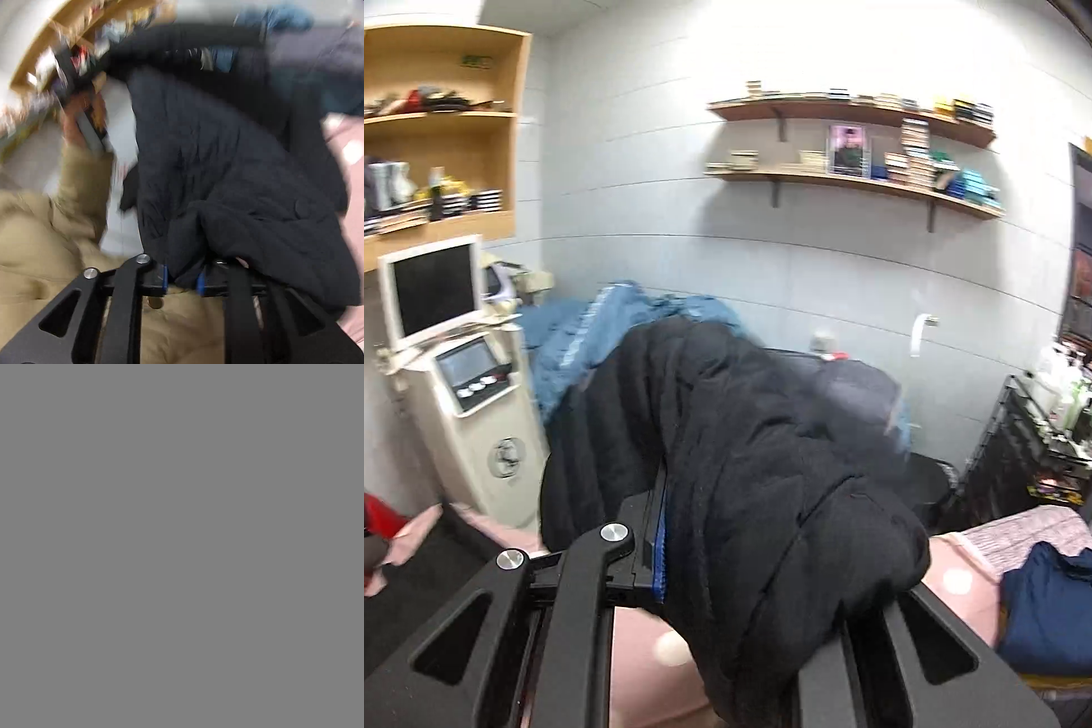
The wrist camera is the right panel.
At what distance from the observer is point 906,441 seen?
3.221ft

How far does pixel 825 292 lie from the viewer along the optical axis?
1446 millimetres

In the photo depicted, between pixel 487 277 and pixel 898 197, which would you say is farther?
pixel 487 277

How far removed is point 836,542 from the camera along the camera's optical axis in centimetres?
6.3

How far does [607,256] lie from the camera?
6.269 feet

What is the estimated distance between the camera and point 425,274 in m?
0.70

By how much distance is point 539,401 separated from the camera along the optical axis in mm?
1130

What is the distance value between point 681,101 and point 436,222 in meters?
1.29

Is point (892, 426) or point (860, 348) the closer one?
point (892, 426)

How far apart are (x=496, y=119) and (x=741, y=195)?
109.5 cm

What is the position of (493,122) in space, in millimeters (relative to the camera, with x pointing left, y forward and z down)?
(799, 783, -885)

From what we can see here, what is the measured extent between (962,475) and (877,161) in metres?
1.43

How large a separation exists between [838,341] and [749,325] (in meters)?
0.44

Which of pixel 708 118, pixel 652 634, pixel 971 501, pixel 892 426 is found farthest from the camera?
pixel 708 118

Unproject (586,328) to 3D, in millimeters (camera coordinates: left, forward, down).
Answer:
(594, 1357, -154)

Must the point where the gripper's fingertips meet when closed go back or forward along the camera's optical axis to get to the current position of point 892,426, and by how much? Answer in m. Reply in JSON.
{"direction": "forward", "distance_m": 0.839}

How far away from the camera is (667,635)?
17.44 inches

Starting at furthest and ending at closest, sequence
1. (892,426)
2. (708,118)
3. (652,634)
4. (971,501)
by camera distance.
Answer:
(708,118) → (971,501) → (892,426) → (652,634)

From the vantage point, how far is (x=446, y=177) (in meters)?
0.80

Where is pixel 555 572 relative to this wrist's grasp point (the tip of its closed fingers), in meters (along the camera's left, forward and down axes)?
(0.028, -0.065, 0.010)

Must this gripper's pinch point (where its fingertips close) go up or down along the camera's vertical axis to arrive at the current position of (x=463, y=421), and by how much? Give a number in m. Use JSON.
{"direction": "down", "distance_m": 0.114}

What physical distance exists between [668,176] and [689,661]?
6.140 feet

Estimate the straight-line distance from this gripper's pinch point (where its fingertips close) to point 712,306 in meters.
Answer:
1.54

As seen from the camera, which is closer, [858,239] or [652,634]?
[652,634]

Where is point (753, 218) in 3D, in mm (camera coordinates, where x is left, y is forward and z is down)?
(-128, 1468, -663)

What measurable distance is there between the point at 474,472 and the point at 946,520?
1758 millimetres

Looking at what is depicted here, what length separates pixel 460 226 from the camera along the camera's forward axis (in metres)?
0.83
